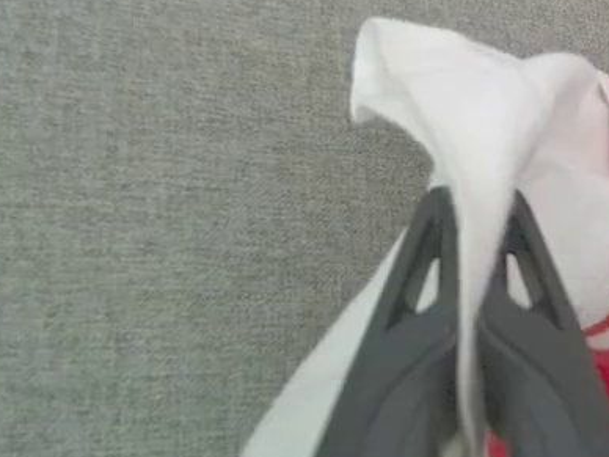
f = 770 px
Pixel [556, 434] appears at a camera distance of 6.7 cm.
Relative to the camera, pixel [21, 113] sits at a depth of 16.4 cm.
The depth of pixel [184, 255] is 16.6 cm.
